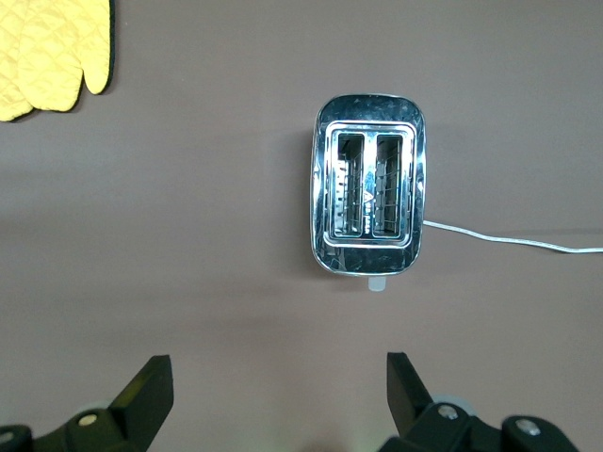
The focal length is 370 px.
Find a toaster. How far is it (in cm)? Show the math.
Position in the image: (369, 184)
Opposite edges: (367, 94), (367, 275)
Apparent span = 275 − 94 = 181 px
True span ≈ 24.7 cm
Depth = focal length × true span ÷ apparent span = 370 × 24.7 ÷ 181 = 50.5 cm
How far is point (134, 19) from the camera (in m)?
0.672
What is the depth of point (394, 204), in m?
0.525
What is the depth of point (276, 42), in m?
0.671
